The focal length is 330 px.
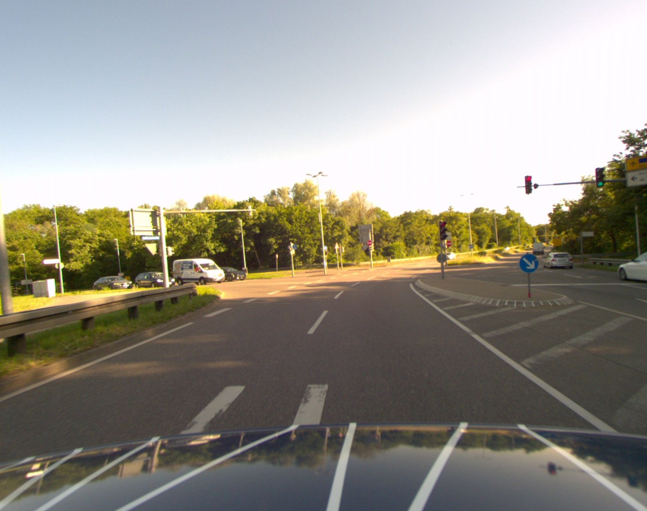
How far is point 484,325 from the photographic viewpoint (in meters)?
7.54

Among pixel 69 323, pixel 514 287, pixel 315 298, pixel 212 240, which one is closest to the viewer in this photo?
pixel 69 323

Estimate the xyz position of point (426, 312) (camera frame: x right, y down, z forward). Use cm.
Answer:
(312, 170, 960)

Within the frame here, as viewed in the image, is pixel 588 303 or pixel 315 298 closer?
pixel 588 303

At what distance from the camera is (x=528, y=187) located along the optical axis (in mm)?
19227

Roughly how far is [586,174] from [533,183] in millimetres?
26703

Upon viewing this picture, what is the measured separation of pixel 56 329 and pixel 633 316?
12.1 metres

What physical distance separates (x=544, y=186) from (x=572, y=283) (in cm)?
712

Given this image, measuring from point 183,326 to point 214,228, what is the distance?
48141 millimetres

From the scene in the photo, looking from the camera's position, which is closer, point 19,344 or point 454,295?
point 19,344

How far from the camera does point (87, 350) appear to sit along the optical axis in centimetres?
615

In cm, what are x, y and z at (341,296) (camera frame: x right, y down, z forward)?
(83, 176, 1398)

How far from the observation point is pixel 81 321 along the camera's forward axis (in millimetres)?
6355

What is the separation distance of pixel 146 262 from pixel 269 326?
67.8 meters

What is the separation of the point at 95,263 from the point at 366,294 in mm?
68353

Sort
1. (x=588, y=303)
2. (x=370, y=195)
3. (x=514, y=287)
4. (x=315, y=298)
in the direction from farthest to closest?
(x=370, y=195)
(x=514, y=287)
(x=315, y=298)
(x=588, y=303)

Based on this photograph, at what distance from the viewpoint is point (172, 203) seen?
75.5 m

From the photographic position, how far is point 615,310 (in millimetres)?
8366

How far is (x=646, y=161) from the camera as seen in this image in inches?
650

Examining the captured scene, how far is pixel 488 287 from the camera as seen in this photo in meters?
14.3

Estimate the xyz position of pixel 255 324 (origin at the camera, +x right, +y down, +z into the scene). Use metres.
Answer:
(-1.71, 1.80, 8.69)

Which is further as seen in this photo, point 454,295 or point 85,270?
point 85,270

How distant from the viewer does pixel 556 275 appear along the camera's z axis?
20121mm
